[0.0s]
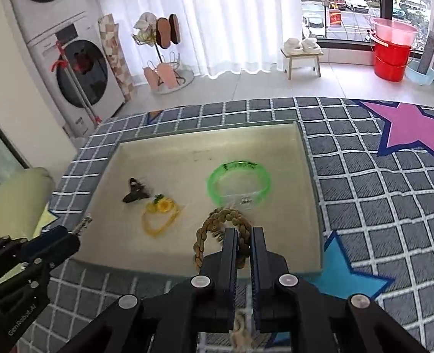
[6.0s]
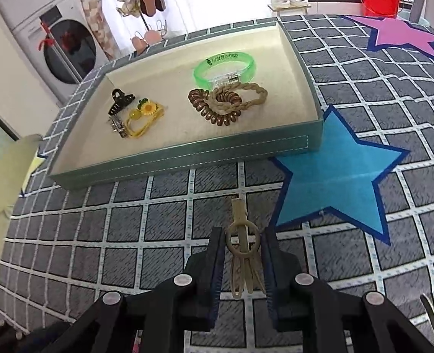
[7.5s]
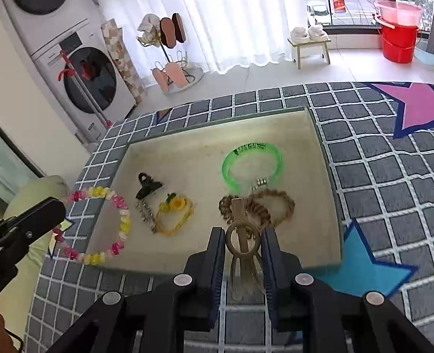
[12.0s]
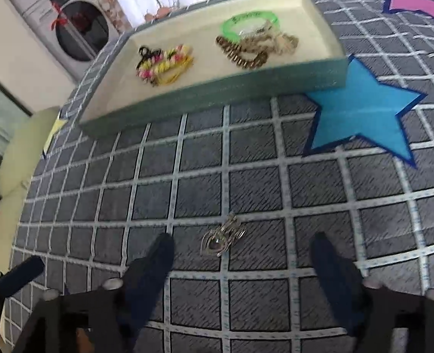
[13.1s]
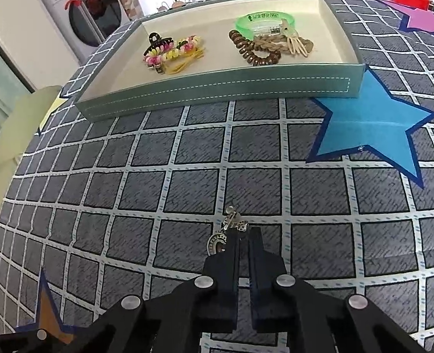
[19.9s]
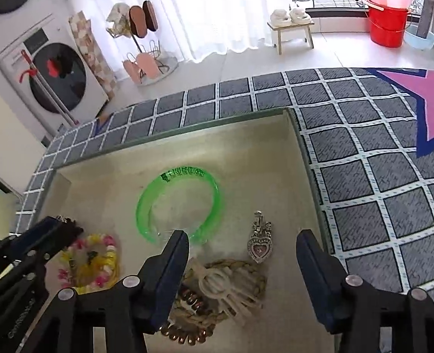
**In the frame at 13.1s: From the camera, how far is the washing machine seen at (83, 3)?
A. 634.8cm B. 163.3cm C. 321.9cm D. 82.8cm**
D. 82.8cm

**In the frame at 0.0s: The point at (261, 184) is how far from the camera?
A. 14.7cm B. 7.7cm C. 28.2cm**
C. 28.2cm

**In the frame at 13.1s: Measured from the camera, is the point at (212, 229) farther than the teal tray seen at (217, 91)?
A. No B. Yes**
A. No

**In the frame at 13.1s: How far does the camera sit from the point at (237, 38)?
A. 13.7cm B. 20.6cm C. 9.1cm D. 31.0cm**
B. 20.6cm

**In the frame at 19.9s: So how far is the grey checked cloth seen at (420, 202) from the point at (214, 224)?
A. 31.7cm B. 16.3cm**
B. 16.3cm

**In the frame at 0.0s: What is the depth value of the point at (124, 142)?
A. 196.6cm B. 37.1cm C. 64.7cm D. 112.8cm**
B. 37.1cm

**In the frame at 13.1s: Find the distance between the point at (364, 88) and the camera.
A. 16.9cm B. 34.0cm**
A. 16.9cm

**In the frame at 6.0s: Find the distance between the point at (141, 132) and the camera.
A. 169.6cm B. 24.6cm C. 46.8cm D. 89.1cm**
B. 24.6cm

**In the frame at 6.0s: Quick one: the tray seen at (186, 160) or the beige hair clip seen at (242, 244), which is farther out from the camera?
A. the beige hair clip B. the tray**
B. the tray

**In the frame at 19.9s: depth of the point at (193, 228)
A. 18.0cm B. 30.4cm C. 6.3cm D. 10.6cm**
A. 18.0cm

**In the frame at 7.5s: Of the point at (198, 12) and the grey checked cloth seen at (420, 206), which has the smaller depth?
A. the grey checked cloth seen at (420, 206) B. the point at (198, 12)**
A. the grey checked cloth seen at (420, 206)

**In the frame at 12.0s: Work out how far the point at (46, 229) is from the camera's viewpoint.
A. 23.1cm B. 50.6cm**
A. 23.1cm

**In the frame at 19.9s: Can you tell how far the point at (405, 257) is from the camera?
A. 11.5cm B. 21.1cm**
A. 11.5cm

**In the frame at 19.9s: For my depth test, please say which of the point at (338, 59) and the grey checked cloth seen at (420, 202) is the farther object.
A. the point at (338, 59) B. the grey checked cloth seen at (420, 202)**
A. the point at (338, 59)

